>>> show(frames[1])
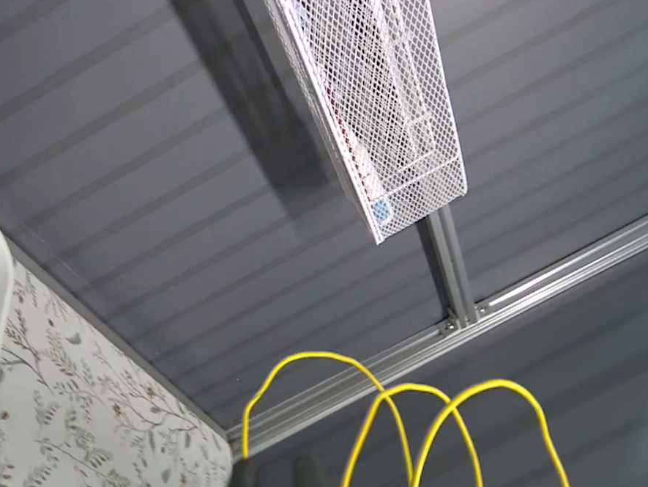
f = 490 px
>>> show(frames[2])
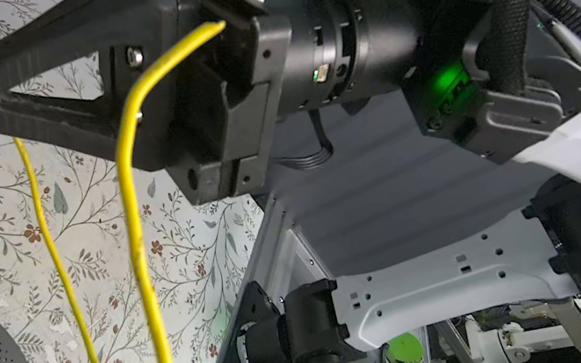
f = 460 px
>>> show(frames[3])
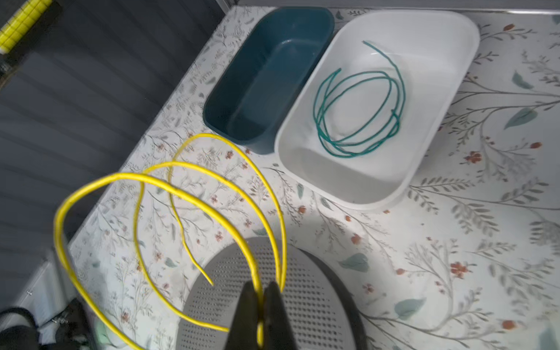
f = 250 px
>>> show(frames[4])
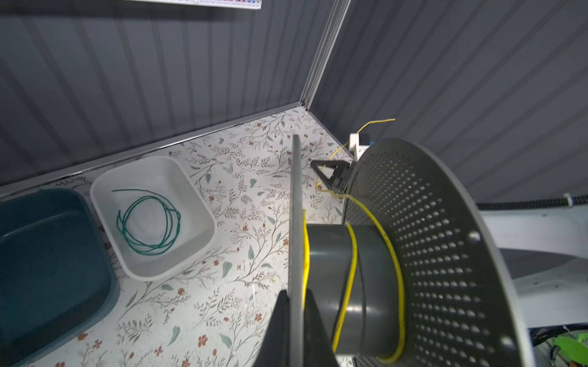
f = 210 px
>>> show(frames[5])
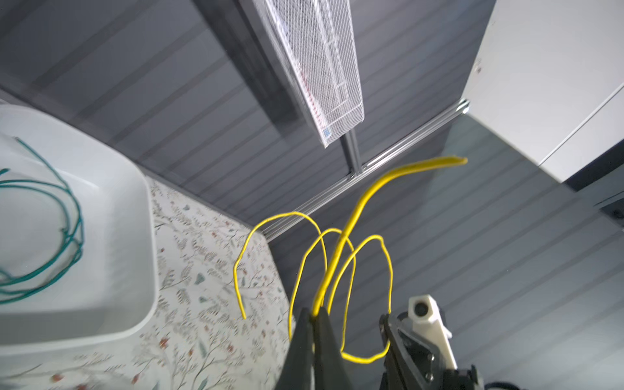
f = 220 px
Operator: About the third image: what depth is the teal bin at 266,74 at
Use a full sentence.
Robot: From the lens, the teal bin at 266,74 is about 0.468 metres away.
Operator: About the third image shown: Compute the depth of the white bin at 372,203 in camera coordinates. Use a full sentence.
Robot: The depth of the white bin at 372,203 is 0.250 metres.
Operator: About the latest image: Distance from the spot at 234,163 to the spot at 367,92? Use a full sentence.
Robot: The distance of the spot at 367,92 from the spot at 234,163 is about 0.414 metres.
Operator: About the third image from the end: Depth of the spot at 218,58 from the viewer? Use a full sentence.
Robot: The spot at 218,58 sits 0.565 metres from the camera.
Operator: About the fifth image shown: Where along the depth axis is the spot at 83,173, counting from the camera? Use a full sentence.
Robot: The distance from the camera to the spot at 83,173 is 0.306 metres.
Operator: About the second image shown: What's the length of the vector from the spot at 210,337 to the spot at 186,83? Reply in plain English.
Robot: Straight-line distance, the spot at 210,337 to the spot at 186,83: 0.433 metres.
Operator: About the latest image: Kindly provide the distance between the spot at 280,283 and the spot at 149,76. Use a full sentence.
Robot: distance from the spot at 280,283 to the spot at 149,76 is roughly 0.639 metres
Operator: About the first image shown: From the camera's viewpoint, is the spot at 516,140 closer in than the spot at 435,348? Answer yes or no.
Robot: Yes
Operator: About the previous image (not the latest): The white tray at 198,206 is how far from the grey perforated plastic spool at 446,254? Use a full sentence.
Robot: A straight line from the grey perforated plastic spool at 446,254 to the white tray at 198,206 would be 0.478 metres long.
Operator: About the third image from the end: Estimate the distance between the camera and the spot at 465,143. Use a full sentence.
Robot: Looking through the camera, the spot at 465,143 is about 0.292 metres away.
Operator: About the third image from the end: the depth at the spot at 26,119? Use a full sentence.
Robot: The image puts the spot at 26,119 at a depth of 0.455 metres.
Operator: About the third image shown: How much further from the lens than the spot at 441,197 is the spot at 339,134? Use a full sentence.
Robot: The depth of the spot at 339,134 exceeds that of the spot at 441,197 by 0.072 metres.
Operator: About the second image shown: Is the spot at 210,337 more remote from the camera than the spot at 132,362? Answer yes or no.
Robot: Yes
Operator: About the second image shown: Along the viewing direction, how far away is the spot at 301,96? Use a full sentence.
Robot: The spot at 301,96 is at a depth of 0.200 metres.
